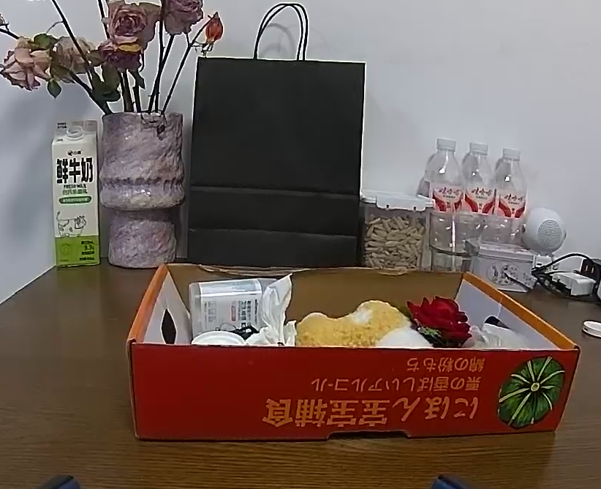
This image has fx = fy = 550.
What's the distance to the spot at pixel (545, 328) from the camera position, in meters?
0.425 m

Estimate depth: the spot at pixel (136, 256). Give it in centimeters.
82.9 cm

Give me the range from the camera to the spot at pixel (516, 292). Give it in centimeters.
83.4 cm

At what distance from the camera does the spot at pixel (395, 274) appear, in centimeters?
58.4 cm

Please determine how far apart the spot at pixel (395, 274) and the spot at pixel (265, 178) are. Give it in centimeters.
31.0 cm

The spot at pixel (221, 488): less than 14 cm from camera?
no

